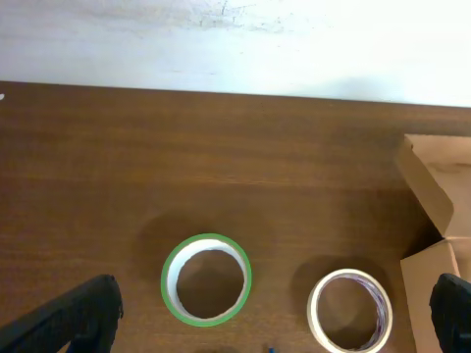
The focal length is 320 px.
Query: To bring the green tape roll at (203, 241) toward the white tape roll at (349, 274), should the gripper drag it rightward in the image?
[A] yes
[B] no
Result: A
Query: With sorted(objs, key=lambda o: o.x), would the white tape roll at (349, 274) appear after or before a detection at the image's centre column?
[A] before
[B] after
Result: B
